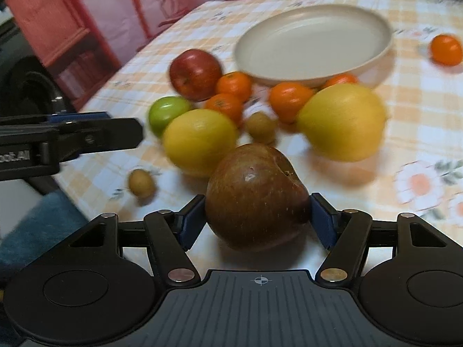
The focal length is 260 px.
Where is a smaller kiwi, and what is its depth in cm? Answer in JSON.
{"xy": [261, 126], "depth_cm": 21.4}
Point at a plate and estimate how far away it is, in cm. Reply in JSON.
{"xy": [307, 45], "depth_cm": 31.1}
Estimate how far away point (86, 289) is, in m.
0.043
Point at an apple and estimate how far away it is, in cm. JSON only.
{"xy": [195, 72], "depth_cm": 26.5}
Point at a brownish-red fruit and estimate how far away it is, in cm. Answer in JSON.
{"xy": [257, 205], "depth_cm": 11.7}
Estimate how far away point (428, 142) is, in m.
0.173
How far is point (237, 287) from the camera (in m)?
0.053
